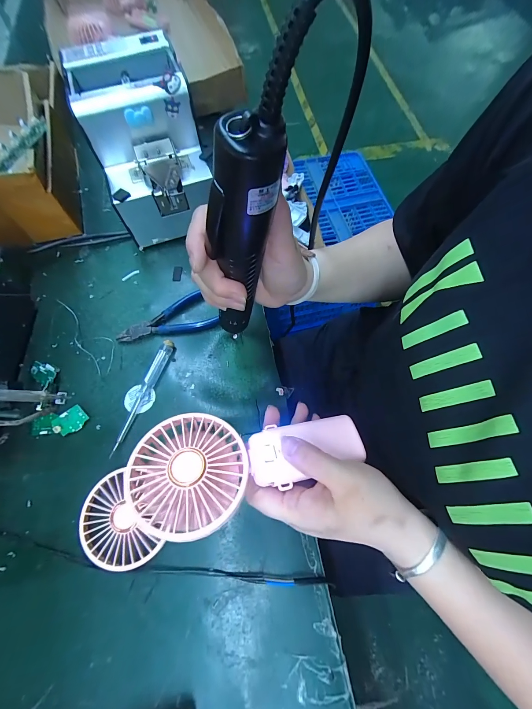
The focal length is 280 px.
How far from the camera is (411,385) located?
23.3 cm

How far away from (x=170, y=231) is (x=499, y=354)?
38.9 centimetres

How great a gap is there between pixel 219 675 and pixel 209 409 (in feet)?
0.751

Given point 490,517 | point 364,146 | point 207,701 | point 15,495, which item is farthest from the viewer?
point 364,146

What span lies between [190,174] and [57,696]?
521mm

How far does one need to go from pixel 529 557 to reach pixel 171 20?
978mm

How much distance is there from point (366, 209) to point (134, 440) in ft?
3.074

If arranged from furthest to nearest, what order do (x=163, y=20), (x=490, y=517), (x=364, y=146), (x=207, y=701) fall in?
(x=364, y=146) > (x=163, y=20) > (x=207, y=701) > (x=490, y=517)

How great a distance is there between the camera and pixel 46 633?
252mm

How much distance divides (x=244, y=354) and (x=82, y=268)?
0.844ft

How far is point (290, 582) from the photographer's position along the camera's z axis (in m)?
0.264

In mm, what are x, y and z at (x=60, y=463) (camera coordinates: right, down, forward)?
(-216, 115, 300)

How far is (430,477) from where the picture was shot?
21.4 centimetres

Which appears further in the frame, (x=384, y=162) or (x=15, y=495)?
(x=384, y=162)

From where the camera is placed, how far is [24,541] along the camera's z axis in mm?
276

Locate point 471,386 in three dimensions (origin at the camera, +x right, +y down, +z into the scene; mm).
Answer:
(143, 22, 198)

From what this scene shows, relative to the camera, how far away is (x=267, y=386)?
340mm

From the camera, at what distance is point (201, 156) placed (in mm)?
354

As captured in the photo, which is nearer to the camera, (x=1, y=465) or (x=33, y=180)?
(x=1, y=465)

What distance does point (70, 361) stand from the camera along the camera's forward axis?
34.2cm

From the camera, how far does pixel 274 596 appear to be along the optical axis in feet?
0.869

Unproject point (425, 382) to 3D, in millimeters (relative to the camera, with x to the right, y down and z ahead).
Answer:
(125, 22, 223)

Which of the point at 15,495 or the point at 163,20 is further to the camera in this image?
the point at 163,20
